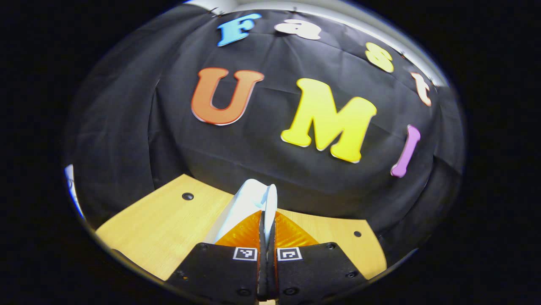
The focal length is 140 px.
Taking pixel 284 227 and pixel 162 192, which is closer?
pixel 284 227

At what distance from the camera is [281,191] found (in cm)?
55.0

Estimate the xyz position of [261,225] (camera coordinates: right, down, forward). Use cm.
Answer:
(-0.7, 7.0, 10.1)

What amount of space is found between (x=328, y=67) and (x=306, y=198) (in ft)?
2.083

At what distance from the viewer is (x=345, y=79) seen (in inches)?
15.60

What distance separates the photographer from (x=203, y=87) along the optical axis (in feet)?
1.506

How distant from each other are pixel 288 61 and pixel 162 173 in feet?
2.962

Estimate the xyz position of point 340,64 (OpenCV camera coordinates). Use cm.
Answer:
(29.2, -42.2, 37.8)

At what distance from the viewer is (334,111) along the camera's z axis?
437 millimetres

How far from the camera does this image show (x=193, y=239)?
0.936 ft

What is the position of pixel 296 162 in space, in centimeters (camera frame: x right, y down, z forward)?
(10.3, 3.9, 50.5)

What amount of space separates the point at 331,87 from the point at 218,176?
63.4 cm

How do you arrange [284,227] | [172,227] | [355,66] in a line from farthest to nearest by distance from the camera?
[355,66], [172,227], [284,227]

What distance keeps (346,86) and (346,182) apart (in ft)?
1.480

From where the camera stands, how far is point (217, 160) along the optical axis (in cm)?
54.2

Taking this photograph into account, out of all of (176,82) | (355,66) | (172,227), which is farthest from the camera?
(176,82)

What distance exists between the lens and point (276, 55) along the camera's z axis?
0.401m

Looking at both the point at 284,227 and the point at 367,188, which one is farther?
the point at 367,188

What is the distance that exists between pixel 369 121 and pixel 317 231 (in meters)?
0.566

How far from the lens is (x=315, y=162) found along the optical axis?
0.494 meters

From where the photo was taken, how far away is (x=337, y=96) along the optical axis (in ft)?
1.384

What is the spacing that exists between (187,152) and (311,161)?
54.9cm

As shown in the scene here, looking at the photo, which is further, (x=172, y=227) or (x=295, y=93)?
(x=295, y=93)
